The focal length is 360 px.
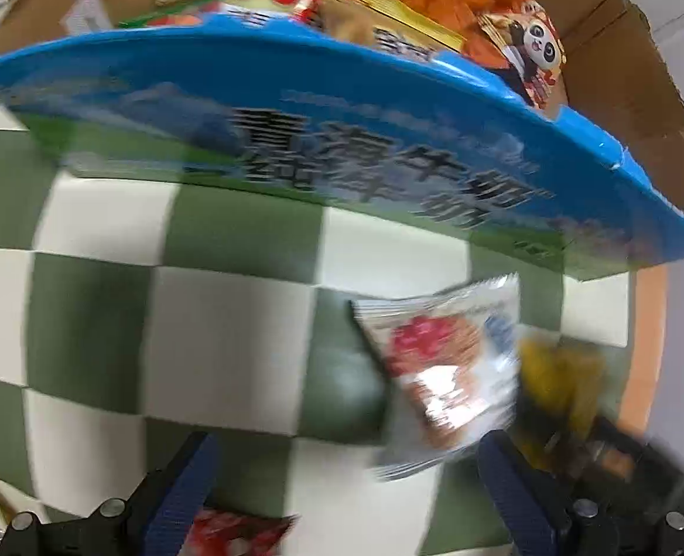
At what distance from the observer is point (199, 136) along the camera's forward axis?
0.381 ft

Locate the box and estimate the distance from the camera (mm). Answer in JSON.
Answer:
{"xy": [344, 128], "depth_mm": 106}

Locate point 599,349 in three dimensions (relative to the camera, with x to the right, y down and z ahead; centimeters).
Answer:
(16.3, 3.9, 18.2)

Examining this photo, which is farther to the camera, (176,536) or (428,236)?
(428,236)

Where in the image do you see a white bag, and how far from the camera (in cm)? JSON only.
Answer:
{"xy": [446, 371], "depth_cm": 15.2}

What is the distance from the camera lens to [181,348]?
14.2 cm

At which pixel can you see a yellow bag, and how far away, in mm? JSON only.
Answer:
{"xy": [560, 379], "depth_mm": 162}

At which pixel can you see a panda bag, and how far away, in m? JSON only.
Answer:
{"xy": [533, 54], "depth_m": 0.174}

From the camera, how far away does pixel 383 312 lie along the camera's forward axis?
156 millimetres

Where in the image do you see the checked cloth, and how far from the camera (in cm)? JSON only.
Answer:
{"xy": [98, 320], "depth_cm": 13.5}

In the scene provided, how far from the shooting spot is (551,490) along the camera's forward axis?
66 mm

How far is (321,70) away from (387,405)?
0.134 metres

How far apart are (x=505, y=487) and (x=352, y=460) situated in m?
0.084

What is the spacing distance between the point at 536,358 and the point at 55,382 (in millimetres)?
242

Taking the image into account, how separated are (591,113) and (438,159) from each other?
18.6 cm

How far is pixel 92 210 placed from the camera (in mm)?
141

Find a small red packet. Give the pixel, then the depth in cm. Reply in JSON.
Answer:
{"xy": [235, 541], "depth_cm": 13.0}

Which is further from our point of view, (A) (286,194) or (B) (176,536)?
(A) (286,194)

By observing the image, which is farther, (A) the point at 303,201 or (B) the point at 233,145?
(A) the point at 303,201

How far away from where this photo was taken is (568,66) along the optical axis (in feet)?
0.709

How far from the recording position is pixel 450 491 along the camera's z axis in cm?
15.2

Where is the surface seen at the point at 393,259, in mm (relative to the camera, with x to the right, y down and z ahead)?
(24, -9, 164)

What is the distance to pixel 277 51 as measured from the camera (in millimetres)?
74
